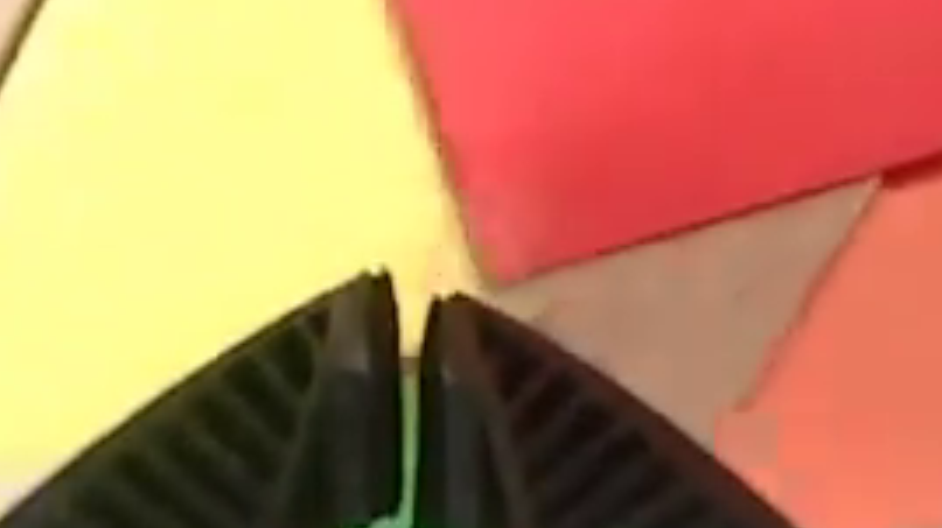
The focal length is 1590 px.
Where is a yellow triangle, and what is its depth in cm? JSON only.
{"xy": [204, 145], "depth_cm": 15.1}
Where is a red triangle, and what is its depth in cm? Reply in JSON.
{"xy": [674, 26], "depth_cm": 15.2}
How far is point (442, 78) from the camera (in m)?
0.15
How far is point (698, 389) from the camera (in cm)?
15.9
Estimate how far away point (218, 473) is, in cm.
10.3
